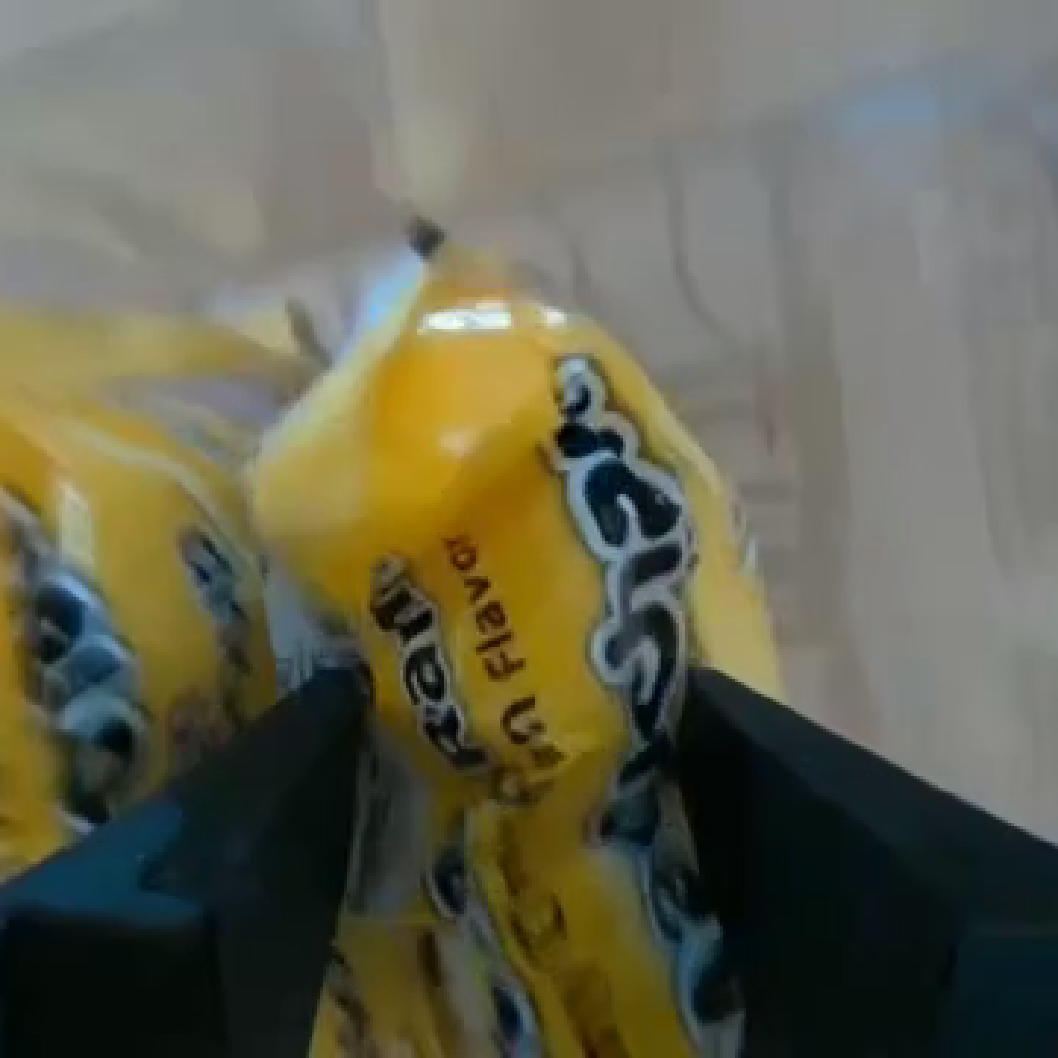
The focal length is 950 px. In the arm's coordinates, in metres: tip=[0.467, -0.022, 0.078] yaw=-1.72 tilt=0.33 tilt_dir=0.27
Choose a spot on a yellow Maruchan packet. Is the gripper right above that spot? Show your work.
Yellow Maruchan packet: pixel (539, 636)
Spot straight below the gripper: (514, 704)
Offset right in the picture ≈ 0.004 m
Offset up in the picture ≈ 0.010 m
Picture right, in the arm's axes = (cos(yaw), sin(yaw)) = (cos(-1.72), sin(-1.72)) = (-0.149, -0.989)
Picture up, in the arm's axes = (-sin(yaw), cos(yaw)) = (0.989, -0.149)
Move = offset right · picture right + offset up · picture up = 0.004 · (-0.149, -0.989) + 0.010 · (0.989, -0.149) = (0.009, -0.005) m
New position = tip + move = (0.467, -0.022) + (0.009, -0.005) = (0.476, -0.027) m
Distance to move = √(0.009² + (-0.005)²) = 0.010 m
Lined up (within 0.02 m)? 0.010 < 0.02, so yes
